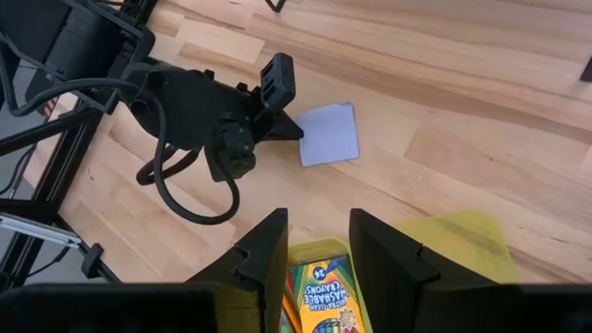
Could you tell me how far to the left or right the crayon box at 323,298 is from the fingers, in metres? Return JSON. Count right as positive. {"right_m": 0.022}
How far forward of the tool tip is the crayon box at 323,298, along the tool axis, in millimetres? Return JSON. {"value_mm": 166}
